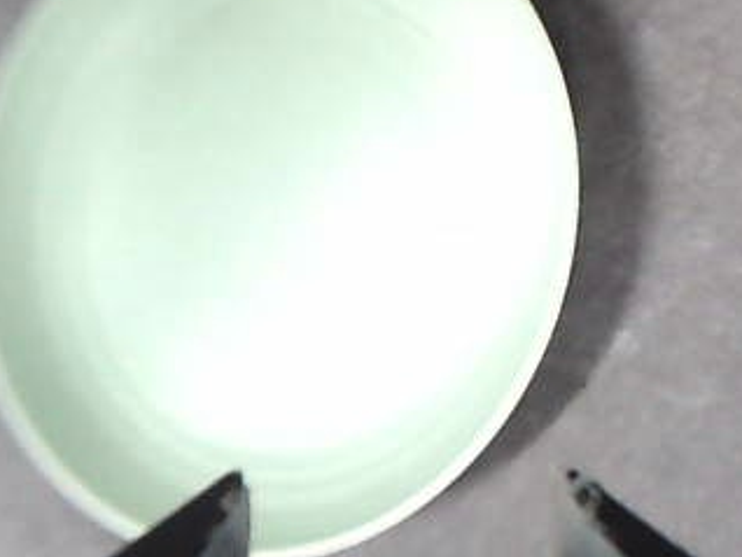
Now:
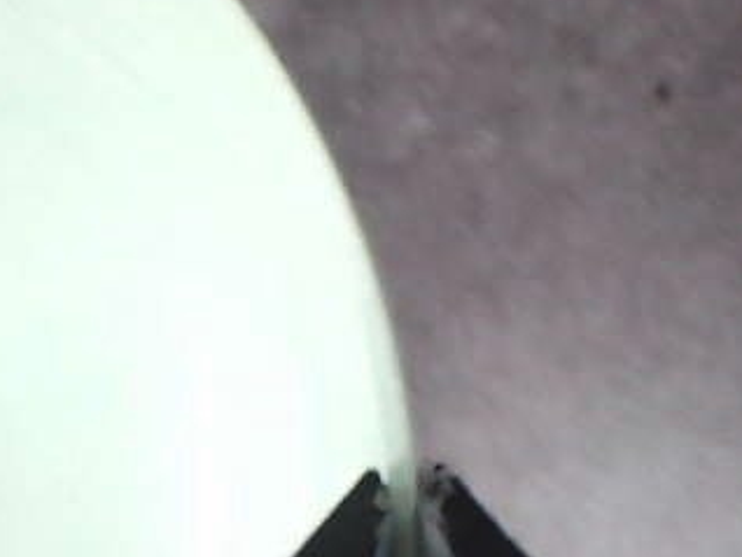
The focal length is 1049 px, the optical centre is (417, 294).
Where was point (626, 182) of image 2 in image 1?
out of view
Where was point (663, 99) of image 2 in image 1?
out of view
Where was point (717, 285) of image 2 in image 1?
out of view
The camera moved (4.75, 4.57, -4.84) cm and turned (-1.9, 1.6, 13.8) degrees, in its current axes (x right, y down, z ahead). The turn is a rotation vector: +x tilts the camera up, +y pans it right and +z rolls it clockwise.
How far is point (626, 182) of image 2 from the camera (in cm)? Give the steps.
Same point in image 1: out of view, so can't triangulate
Estimated depth: about 31.0 cm
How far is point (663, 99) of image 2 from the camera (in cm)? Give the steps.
Same point in image 1: out of view, so can't triangulate
Estimated depth: about 30.5 cm
